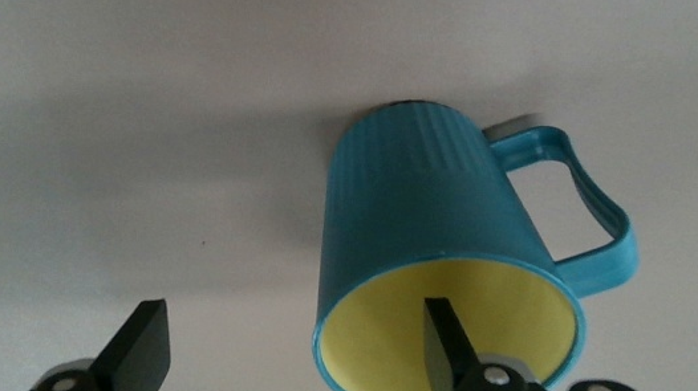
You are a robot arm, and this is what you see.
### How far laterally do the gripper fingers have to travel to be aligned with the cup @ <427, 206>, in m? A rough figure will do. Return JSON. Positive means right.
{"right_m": 0.04}

